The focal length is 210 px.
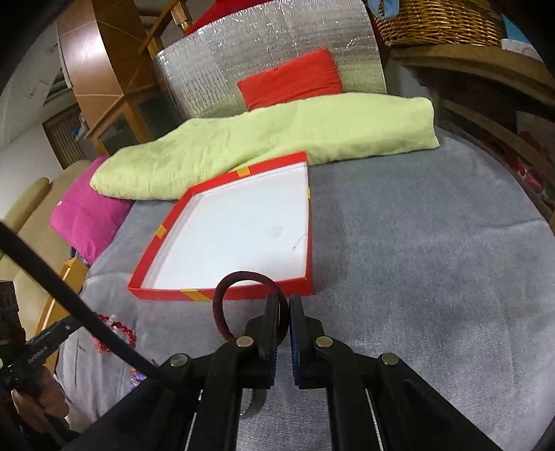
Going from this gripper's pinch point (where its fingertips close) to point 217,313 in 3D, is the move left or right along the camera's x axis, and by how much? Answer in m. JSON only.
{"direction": "left", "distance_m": 0.044}

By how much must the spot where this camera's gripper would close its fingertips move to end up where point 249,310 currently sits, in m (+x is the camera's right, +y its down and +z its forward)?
(-0.033, 0.030, 0.076)

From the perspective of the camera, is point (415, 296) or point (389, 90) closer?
point (415, 296)

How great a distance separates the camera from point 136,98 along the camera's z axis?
63.7 cm

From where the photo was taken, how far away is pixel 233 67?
679mm

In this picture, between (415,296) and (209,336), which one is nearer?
(415,296)

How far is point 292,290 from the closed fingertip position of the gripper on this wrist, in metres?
0.062

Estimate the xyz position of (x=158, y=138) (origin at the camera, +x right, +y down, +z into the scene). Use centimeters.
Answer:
(-60.0, -51.7, 81.9)

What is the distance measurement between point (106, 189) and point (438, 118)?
1.297 meters

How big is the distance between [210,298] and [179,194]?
0.316m

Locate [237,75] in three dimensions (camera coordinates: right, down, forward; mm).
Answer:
(-192, -742, 708)

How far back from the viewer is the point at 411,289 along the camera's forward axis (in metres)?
0.167

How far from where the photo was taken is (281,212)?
294mm

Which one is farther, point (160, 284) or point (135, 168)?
point (135, 168)

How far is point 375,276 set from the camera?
0.189 meters

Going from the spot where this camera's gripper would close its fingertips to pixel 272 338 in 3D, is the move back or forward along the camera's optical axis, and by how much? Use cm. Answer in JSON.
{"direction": "back", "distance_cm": 4.8}

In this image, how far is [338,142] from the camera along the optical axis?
1.077 feet

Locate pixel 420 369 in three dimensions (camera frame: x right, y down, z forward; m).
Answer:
(0.108, 0.097, 0.117)

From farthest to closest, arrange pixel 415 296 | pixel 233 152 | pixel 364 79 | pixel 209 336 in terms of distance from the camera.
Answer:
pixel 364 79, pixel 233 152, pixel 209 336, pixel 415 296

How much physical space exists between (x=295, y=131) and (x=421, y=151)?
25.3 centimetres

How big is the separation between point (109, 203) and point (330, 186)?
0.618m

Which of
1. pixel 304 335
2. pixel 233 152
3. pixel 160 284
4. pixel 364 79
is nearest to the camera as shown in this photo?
pixel 304 335

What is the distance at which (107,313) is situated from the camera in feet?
0.891

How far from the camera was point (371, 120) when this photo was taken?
30.5 cm

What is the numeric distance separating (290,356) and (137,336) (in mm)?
215

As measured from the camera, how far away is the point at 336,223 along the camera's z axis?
0.252 metres

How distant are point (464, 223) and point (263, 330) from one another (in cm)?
26.3
